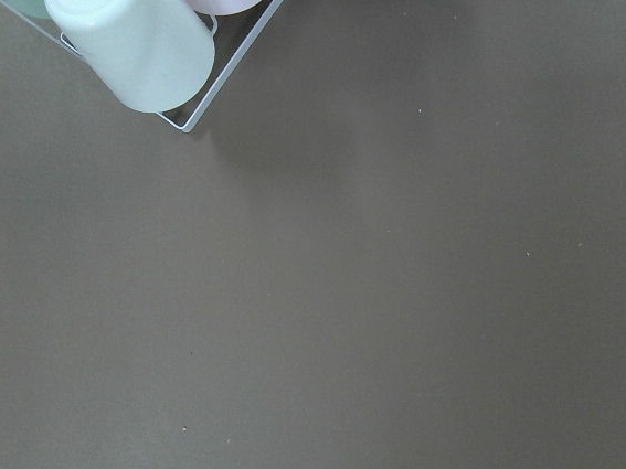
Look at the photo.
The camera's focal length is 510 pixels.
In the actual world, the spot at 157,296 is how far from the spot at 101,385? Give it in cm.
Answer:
8.9 cm
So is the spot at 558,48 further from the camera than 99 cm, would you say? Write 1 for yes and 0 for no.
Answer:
0
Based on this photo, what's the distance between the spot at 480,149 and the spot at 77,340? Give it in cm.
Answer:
36.3 cm
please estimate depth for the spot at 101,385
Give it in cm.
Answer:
42.3 cm
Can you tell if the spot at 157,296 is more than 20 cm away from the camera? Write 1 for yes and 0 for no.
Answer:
1
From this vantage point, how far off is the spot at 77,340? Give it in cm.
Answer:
42.5 cm
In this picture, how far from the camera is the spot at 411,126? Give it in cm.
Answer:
40.7 cm
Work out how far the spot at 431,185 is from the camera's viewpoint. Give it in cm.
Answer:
40.6 cm
